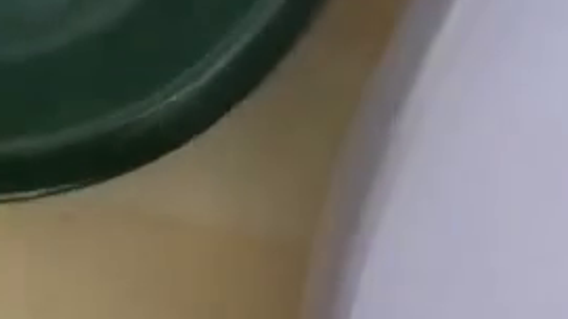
front-most of the spot at pixel (445, 66), the spot at pixel (353, 66) - The spot at pixel (445, 66).
the spot at pixel (260, 11) observed depth - 109 millimeters.
the spot at pixel (462, 43) camera distance - 125 millimeters.
Distance (the spot at pixel (89, 286), the spot at pixel (462, 43)) - 84 millimeters.
viewer distance to the spot at pixel (89, 286) - 133 millimeters.
the spot at pixel (185, 36) distance from the spot at pixel (445, 66) - 45 millimeters.
the spot at pixel (185, 36) depth (from camera) - 116 millimeters.
est. distance the spot at pixel (353, 66) to the spot at pixel (175, 275) - 57 millimeters.
